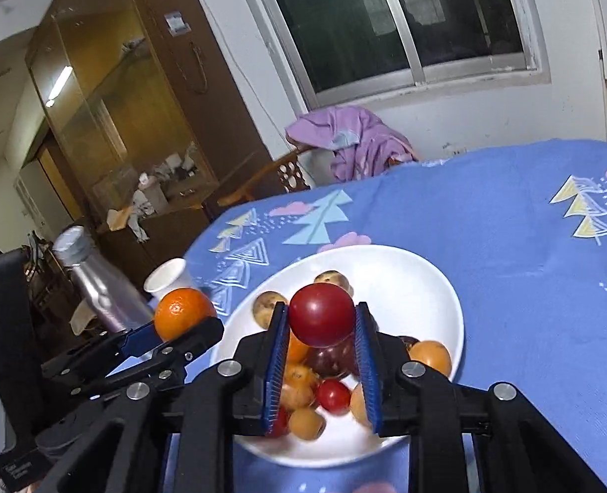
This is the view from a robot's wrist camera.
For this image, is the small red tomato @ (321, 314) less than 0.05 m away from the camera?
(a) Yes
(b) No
(b)
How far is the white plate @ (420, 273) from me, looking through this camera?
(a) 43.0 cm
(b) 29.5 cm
(b)
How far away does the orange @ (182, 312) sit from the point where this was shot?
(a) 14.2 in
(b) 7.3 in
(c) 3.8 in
(b)
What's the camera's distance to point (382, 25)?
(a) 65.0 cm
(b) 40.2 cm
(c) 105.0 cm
(c)
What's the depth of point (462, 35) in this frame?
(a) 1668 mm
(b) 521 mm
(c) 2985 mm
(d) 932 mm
(d)
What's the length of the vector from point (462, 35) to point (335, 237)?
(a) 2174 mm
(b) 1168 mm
(b)
